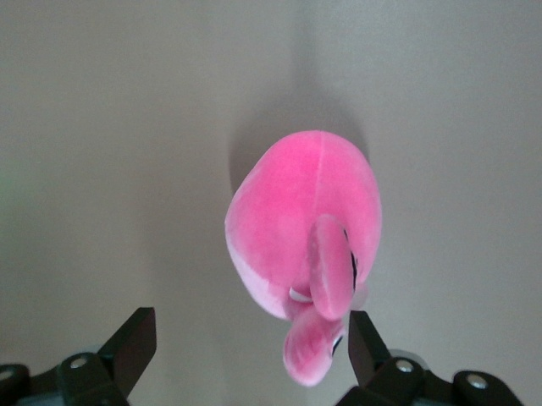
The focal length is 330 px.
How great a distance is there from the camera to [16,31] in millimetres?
366

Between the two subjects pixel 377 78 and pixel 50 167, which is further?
pixel 50 167

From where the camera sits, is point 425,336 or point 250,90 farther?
point 425,336

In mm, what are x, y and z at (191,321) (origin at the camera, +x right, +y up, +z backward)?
(-114, -161, -456)

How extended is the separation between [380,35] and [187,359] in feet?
1.576

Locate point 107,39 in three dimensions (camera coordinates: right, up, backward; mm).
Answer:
(-180, 182, -353)

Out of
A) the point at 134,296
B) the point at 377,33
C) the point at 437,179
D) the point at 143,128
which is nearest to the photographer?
the point at 377,33

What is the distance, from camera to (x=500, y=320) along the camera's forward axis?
384 millimetres

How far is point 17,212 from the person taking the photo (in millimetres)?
446

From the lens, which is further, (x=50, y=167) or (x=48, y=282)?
(x=48, y=282)

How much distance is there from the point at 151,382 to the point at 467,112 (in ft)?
1.836

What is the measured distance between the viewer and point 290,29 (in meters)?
0.322

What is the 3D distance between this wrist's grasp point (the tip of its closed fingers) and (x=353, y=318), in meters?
0.052

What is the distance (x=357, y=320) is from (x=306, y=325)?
0.098 m

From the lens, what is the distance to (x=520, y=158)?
327 mm

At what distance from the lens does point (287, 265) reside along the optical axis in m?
0.240

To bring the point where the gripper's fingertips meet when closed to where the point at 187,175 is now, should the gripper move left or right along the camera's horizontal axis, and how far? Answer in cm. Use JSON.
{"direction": "left", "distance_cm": 9.1}

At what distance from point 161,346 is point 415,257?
0.373m

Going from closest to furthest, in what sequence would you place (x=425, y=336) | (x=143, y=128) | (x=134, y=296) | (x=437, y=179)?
(x=437, y=179) → (x=143, y=128) → (x=425, y=336) → (x=134, y=296)

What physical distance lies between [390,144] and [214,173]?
19.7 centimetres

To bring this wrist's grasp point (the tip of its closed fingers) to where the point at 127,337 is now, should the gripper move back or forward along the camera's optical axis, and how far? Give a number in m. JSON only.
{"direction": "back", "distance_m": 0.041}

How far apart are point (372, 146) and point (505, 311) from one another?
9.93 inches

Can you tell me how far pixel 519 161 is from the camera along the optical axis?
32.8cm

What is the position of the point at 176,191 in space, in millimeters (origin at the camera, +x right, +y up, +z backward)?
(-117, 18, -397)

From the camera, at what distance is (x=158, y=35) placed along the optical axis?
343mm

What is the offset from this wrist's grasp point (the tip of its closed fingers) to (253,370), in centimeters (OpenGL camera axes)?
(-1.8, -17.2, -30.3)

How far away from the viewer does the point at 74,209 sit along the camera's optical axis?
42.9 cm
